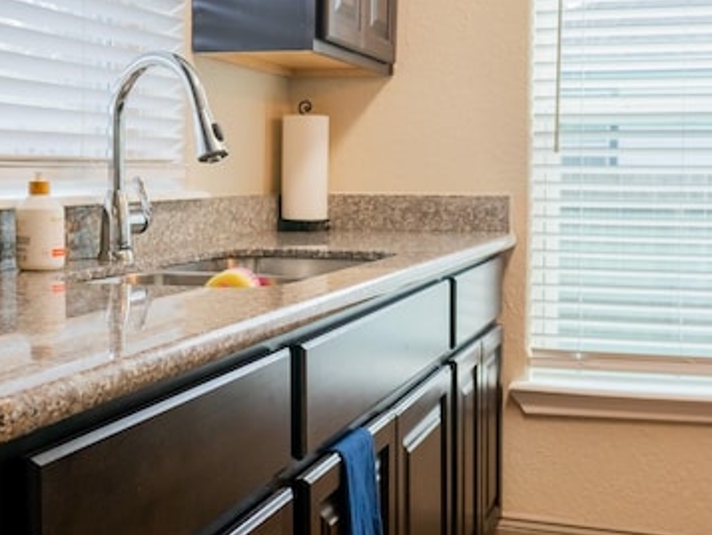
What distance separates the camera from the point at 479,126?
2871 mm

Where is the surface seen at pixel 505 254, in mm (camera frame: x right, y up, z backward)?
(404, 35, -2848)

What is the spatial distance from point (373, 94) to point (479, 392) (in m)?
0.92

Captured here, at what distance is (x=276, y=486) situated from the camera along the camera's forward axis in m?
1.35

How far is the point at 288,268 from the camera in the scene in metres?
2.30

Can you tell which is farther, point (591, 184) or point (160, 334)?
point (591, 184)

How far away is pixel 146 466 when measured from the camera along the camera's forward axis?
39.5 inches

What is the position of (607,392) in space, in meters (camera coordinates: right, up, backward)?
(0.66, -0.32, -2.76)

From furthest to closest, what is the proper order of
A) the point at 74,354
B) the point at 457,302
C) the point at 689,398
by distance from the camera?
the point at 689,398 > the point at 457,302 > the point at 74,354

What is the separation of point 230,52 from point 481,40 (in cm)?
76

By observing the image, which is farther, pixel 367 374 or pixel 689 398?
pixel 689 398

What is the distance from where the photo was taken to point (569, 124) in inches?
111

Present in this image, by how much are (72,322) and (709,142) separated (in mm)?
1996

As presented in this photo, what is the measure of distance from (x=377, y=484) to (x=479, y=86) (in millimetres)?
1464

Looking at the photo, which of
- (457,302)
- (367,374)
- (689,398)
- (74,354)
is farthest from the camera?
(689,398)

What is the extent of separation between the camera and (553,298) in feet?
9.33

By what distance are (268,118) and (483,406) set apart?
3.16ft

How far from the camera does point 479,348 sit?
251 centimetres

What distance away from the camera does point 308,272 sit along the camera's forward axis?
88.9 inches

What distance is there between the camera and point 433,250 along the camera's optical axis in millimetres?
2225

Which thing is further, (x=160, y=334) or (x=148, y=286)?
(x=148, y=286)

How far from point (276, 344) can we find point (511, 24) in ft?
5.71

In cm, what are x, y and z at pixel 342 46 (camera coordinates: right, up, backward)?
(-3, 52, -250)
